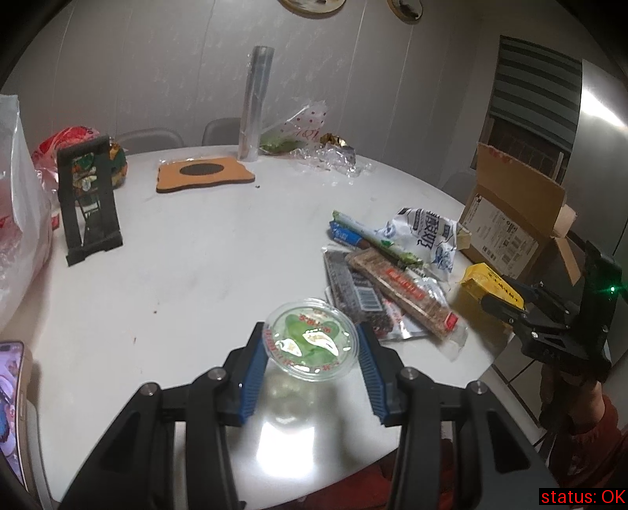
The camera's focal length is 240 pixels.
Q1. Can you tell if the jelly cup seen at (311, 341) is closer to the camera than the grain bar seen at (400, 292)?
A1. yes

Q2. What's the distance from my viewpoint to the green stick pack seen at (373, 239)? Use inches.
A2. 10.5 inches

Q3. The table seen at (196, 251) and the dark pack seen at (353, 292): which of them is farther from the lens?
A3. the table

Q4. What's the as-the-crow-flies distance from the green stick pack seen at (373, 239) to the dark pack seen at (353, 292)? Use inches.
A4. 3.6 inches

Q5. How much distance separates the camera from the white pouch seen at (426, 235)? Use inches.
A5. 10.3 inches

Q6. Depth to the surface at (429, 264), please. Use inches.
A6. 9.9 inches

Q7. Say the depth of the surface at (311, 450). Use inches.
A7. 4.2 inches

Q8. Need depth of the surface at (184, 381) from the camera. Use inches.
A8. 4.9 inches

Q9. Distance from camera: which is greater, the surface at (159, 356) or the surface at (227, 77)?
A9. the surface at (227, 77)

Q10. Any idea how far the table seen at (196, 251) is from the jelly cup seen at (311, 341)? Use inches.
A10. 7.1 inches

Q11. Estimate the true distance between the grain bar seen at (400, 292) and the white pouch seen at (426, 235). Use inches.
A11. 3.9 inches

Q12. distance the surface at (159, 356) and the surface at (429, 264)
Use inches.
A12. 10.8 inches

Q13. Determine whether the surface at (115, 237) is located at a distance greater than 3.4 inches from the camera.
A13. yes

